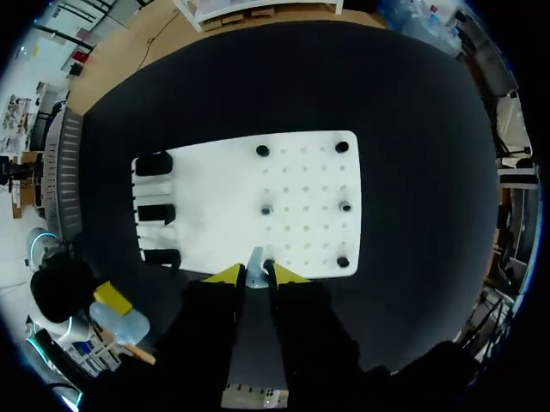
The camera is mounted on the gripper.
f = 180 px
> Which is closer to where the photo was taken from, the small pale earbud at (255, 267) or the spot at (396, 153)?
The small pale earbud at (255, 267)
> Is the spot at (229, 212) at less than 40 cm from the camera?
Yes
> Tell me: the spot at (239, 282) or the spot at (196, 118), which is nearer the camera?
The spot at (239, 282)
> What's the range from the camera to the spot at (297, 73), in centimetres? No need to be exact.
17 cm
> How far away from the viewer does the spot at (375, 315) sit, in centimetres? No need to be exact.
18 cm
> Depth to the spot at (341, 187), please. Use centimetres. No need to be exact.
17 cm
